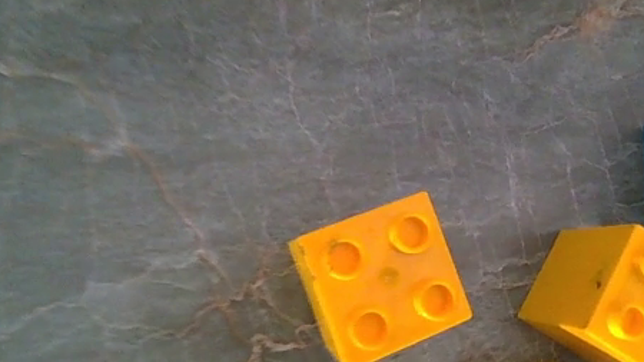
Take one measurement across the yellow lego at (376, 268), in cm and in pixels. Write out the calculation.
Physical size ≈ 3.1 cm
Opposite edges: (357, 216), (406, 346)
Apparent size = sqrt((406 - 357)^2 + (346 - 216)^2) = 139 px
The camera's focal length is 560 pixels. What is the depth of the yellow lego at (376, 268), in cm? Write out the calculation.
Distance from the camera = focal length * physical size / apparent size = 560 * 3.1 / 139 = 12.5 cm
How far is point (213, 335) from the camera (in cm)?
15.2
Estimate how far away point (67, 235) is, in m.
0.145
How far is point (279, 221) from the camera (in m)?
0.159
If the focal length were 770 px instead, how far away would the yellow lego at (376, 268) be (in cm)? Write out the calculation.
Distance from the camera = focal length * physical size / apparent size = 770 * 3.1 / 139 = 17.2 cm
